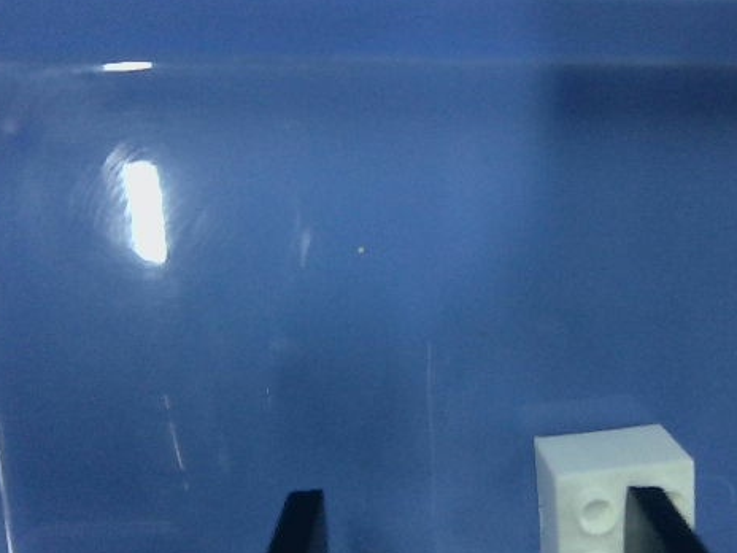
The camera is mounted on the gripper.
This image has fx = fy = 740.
Q1. Could you estimate how far point (x=212, y=253) is from the camera?
(a) 281 mm
(b) 469 mm
(c) 169 mm
A1. (c) 169 mm

Q2. How much distance separates the camera from point (x=736, y=62)?
(a) 106 mm
(b) 366 mm
(c) 161 mm
(d) 242 mm
A2. (c) 161 mm

Q3. the depth at point (x=731, y=247)?
(a) 327 mm
(b) 171 mm
A3. (b) 171 mm

Q4. please estimate depth for point (x=707, y=267)
(a) 310 mm
(b) 172 mm
A4. (b) 172 mm

Q5. point (x=612, y=151) further than 120 mm from cam
(a) No
(b) Yes
A5. (b) Yes

Q6. How much is the distance from point (x=212, y=253) to point (x=707, y=267)?
(a) 116 mm
(b) 72 mm
A6. (a) 116 mm

Q7. distance point (x=416, y=240) and point (x=731, y=247)
(a) 75 mm
(b) 151 mm
A7. (a) 75 mm

